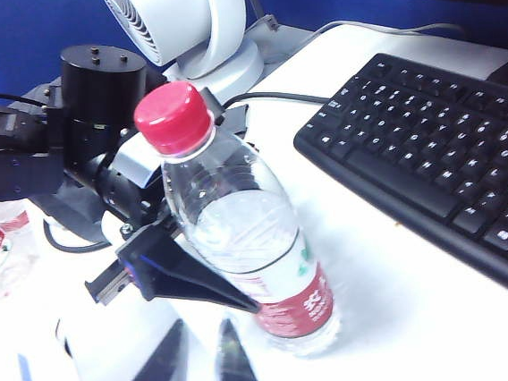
the cap at (173,117) lateral side relative to the gripper:
Left
remaining stroke from fingertips to the cap at (173,117):
0.089 metres
